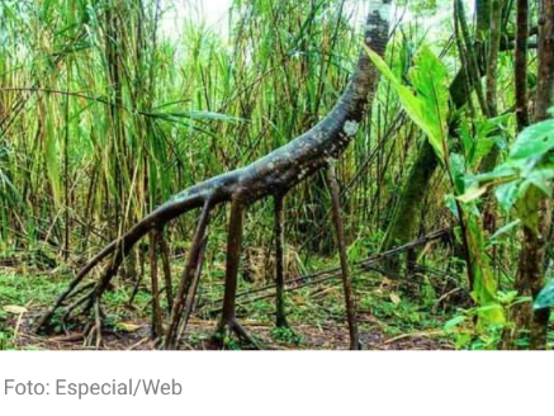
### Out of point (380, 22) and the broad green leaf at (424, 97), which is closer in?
The broad green leaf at (424, 97)

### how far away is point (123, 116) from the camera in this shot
6.79 metres

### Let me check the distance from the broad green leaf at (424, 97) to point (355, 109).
1.55 metres

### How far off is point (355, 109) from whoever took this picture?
6.28 metres

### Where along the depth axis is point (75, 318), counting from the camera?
6.78 metres

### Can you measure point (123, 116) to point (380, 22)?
1.61 metres

